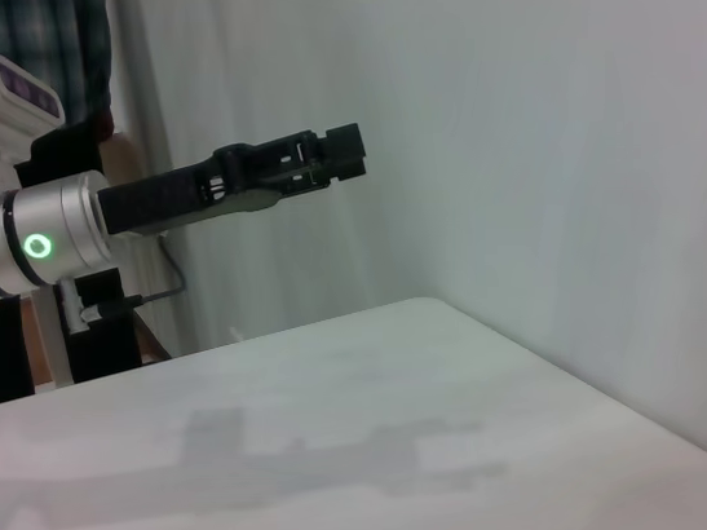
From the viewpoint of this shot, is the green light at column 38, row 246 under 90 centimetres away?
Yes.

